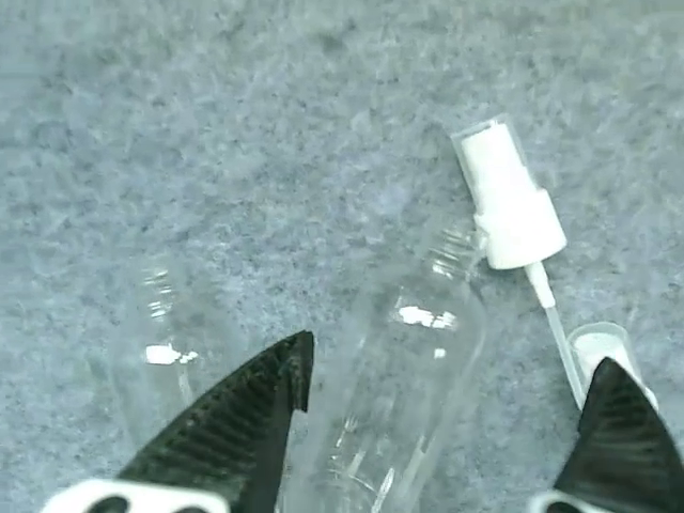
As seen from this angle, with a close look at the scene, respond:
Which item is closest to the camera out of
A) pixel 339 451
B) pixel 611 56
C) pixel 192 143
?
pixel 611 56

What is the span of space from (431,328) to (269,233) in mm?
64

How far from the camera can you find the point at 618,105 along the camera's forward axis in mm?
141

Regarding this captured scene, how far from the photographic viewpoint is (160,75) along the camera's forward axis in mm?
154

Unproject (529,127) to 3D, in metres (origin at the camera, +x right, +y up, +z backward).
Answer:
(0.053, 0.039, -0.146)

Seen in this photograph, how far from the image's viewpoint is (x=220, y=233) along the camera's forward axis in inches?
6.52

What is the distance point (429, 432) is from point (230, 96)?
0.442 feet

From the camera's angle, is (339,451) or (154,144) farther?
(339,451)

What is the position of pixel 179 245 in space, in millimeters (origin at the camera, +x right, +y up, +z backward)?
(-61, 4, -168)

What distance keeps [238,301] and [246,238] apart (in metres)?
0.023

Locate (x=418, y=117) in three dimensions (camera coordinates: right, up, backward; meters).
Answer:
(0.020, 0.043, -0.149)

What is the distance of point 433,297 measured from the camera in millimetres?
163

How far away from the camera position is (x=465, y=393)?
0.171m

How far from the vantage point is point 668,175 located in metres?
0.145

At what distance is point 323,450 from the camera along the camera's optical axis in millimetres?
184

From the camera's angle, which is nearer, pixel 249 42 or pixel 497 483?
pixel 249 42

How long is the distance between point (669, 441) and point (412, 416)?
10.1cm

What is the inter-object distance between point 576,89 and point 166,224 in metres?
0.138

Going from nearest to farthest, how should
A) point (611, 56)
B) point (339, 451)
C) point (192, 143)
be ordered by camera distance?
point (611, 56)
point (192, 143)
point (339, 451)

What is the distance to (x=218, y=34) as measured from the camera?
14.9 cm

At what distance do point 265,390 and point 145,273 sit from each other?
0.303 feet

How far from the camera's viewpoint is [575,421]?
169mm
